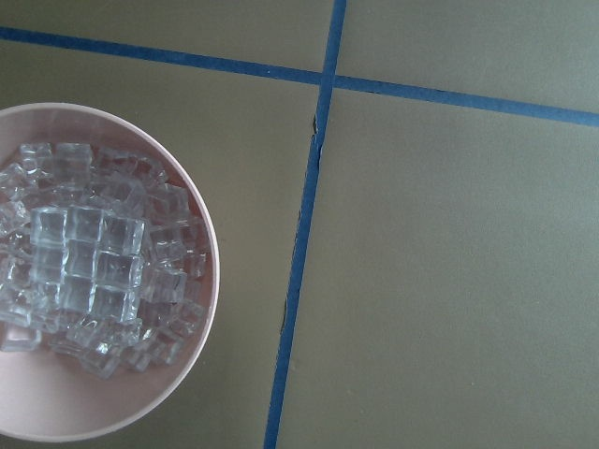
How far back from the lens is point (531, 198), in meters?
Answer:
0.345 m
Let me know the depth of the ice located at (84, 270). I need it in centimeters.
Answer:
29.6 cm
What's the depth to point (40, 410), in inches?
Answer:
11.3 in
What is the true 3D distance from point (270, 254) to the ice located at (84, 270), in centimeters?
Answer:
13.5 cm
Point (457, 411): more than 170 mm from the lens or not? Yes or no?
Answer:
yes
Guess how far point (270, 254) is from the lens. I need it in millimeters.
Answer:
350 mm
